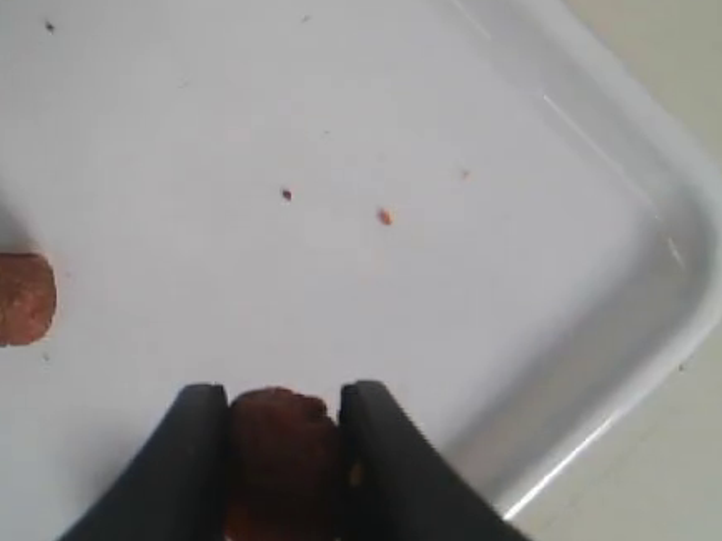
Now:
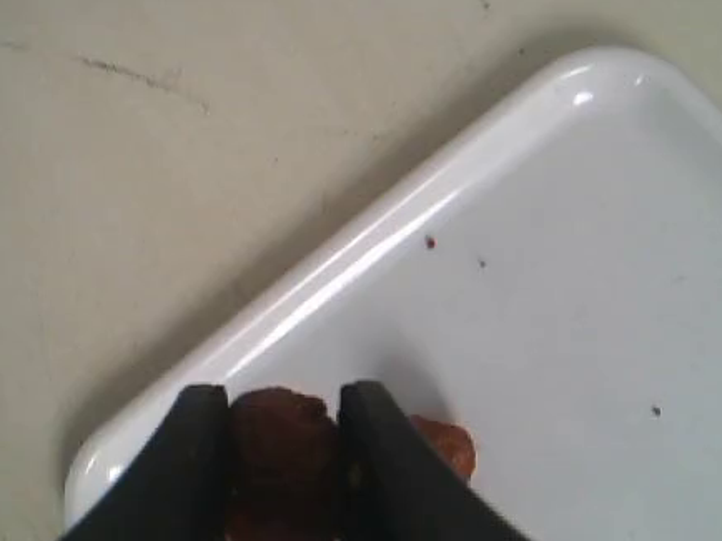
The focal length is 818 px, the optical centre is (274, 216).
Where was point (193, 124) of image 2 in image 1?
out of view
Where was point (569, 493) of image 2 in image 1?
[192, 317]
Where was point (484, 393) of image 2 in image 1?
[73, 208]
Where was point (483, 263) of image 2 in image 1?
[49, 25]
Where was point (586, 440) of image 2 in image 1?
[206, 247]
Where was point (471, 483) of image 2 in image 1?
[69, 328]
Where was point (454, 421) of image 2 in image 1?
[37, 252]
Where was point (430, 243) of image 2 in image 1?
out of view
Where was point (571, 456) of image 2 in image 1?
[190, 271]
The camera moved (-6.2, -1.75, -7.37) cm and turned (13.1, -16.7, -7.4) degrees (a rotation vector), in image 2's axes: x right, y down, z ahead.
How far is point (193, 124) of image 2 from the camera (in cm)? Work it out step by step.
In image 1: out of view, so can't triangulate
Depth by eye ≈ 32.6 cm
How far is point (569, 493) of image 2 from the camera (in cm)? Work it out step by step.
In image 1: (192, 317)
Lens distortion: small
Corrected for the turn = (192, 317) rotated by (-13.1, 16.7, 7.4) degrees = (409, 523)
Disparity in x = 409 - 569 = -160 px
Pixels from centre = 409 - 274 = 135 px
Depth = (focal length · move right - pixels from centre · move ahead) / disparity = (818 · (-6.2) - 135 · (-7.37)) / (-160) = (-5071.6 - (-994.95)) / (-160) = -4076.65 / (-160) = 25.5 cm
